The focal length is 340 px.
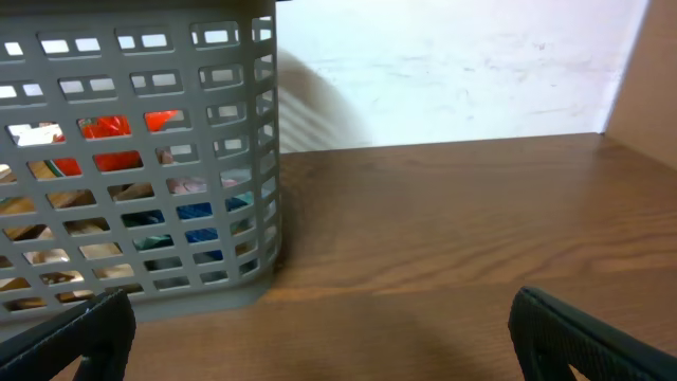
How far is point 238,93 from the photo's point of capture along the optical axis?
0.682ft

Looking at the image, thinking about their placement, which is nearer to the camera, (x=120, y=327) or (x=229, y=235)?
(x=120, y=327)

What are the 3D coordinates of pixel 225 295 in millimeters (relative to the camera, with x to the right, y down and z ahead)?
(-98, 95, 305)

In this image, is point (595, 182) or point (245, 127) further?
point (595, 182)

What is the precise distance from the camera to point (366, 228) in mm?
418

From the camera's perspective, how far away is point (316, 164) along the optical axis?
22.67 inches

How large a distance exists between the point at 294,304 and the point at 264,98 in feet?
0.62

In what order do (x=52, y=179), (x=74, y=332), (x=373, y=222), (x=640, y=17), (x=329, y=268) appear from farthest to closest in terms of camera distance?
(x=640, y=17), (x=373, y=222), (x=329, y=268), (x=52, y=179), (x=74, y=332)

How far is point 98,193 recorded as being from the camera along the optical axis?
0.718 feet

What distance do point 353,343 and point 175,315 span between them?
0.16m

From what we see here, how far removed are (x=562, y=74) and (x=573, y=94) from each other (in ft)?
0.16

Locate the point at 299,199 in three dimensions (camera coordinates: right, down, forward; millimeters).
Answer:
(-50, 15, 482)

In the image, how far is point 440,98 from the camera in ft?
1.95

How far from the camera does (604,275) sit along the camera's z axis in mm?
333

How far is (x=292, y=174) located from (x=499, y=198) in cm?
30.7

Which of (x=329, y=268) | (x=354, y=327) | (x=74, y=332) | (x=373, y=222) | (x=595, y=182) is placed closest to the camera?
(x=74, y=332)

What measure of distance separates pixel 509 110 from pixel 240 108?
548 millimetres

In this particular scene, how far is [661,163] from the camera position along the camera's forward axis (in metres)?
0.53

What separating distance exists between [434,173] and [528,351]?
462 millimetres

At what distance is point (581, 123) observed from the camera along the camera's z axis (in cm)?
63.3

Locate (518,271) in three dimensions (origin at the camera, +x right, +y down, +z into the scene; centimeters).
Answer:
(18.5, 8.3, 34.3)

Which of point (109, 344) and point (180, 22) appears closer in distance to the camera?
point (109, 344)

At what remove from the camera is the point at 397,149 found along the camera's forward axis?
0.61 metres
